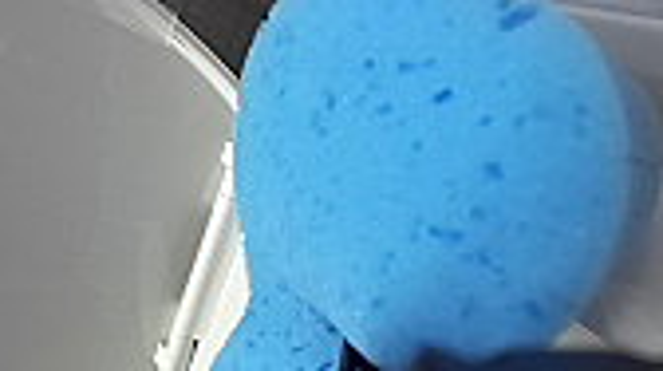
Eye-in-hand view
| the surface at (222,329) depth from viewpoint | 28.6 centimetres |
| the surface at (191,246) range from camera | 29.9 centimetres |
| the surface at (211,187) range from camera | 29.4 centimetres |
